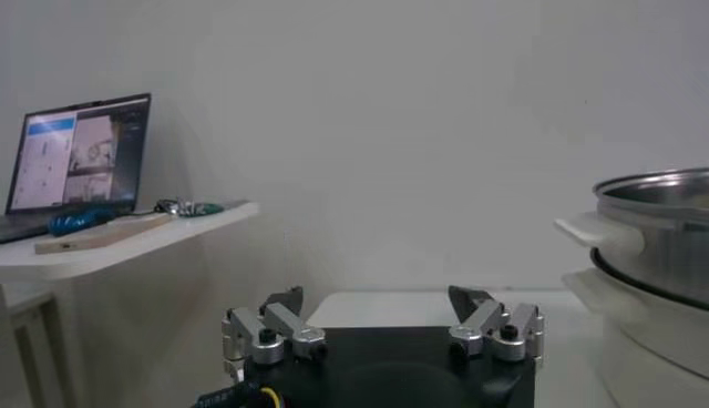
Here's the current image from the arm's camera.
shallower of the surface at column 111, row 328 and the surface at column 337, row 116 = the surface at column 337, row 116
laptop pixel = column 79, row 163
